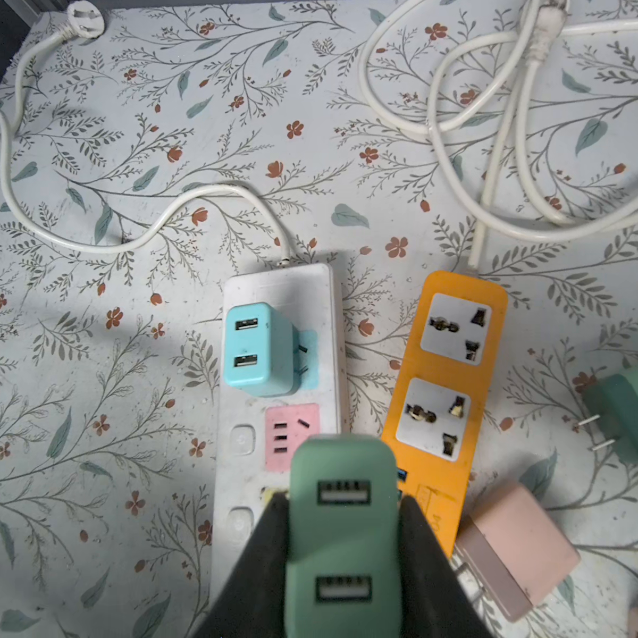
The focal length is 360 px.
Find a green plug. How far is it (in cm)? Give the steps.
Position in the image: (344, 601)
Edges: (289, 536), (397, 536)
Size in pixels = 397 − 289 = 108 px
True size ≈ 2.4 cm
Depth = focal length × true size / size in pixels = 360 × 2.4 / 108 = 8.0 cm
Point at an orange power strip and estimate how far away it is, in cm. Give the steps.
Position in the image: (436, 410)
Edges: (391, 401), (481, 421)
Size in pixels = √((481 − 391)² + (421 − 401)²) = 92 px
True size ≈ 4.9 cm
Depth = focal length × true size / size in pixels = 360 × 4.9 / 92 = 19.2 cm
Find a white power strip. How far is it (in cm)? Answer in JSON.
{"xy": [301, 291], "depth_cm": 23.5}
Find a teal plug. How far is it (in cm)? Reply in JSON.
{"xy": [259, 368], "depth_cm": 17.8}
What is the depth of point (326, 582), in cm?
7.8
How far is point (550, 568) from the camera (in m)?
0.172
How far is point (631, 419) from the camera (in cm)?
18.1
